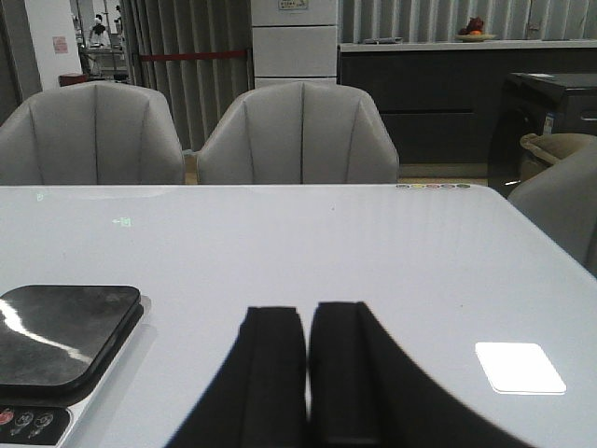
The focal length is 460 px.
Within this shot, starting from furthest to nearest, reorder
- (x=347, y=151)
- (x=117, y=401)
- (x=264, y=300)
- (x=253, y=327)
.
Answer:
1. (x=347, y=151)
2. (x=264, y=300)
3. (x=117, y=401)
4. (x=253, y=327)

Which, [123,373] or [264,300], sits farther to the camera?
[264,300]

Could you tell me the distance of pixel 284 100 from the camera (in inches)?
46.21

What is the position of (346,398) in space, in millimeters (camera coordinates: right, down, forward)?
(8, 31, 76)

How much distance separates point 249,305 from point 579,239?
58.2 centimetres

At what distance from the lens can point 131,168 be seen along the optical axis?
3.839 feet

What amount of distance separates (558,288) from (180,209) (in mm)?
559

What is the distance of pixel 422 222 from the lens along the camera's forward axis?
70.1 centimetres

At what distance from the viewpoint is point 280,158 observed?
1173mm

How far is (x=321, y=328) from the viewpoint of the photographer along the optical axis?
98 millimetres

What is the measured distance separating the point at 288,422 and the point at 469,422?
0.085ft

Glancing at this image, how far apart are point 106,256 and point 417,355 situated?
419 mm

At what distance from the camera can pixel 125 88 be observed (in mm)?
1193

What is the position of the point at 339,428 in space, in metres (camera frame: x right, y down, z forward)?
(0.007, 0.033, 0.070)

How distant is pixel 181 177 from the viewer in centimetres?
109.2

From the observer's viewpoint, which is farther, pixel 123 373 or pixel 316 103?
pixel 316 103

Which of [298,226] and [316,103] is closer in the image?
[298,226]

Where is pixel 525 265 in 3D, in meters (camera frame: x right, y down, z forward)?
(0.282, 0.064, 0.567)

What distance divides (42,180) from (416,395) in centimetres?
127.6

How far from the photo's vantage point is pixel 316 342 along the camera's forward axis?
0.093 metres

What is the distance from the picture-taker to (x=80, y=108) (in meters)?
1.178

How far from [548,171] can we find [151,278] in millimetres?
644

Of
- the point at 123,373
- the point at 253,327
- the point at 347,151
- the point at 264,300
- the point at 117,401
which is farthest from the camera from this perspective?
the point at 347,151
